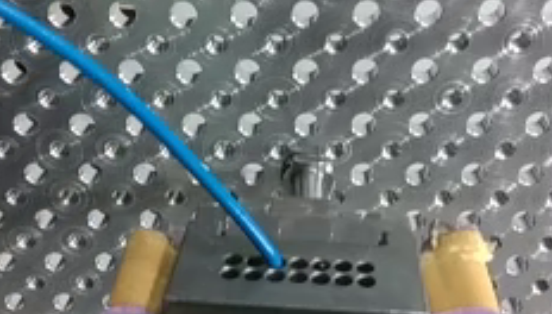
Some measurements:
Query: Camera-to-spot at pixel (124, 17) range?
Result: Somewhere near 25 cm.
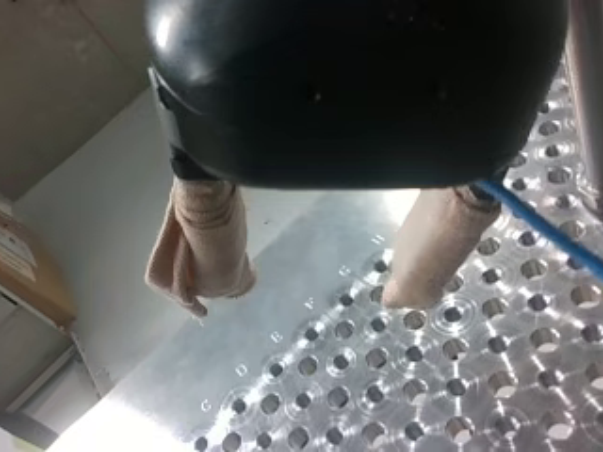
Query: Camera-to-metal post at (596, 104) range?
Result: Somewhere near 18 cm.
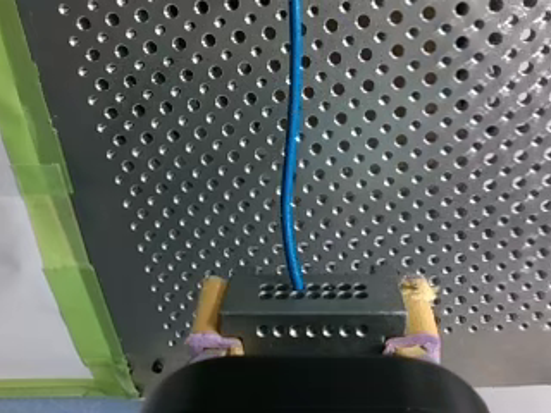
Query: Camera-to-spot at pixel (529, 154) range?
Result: Somewhere near 33 cm.
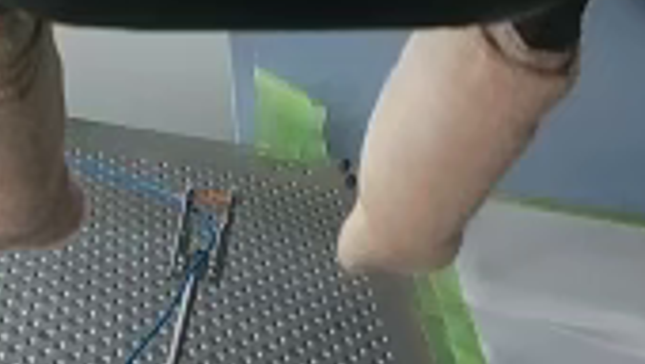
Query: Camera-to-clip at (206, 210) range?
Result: Somewhere near 70 cm.
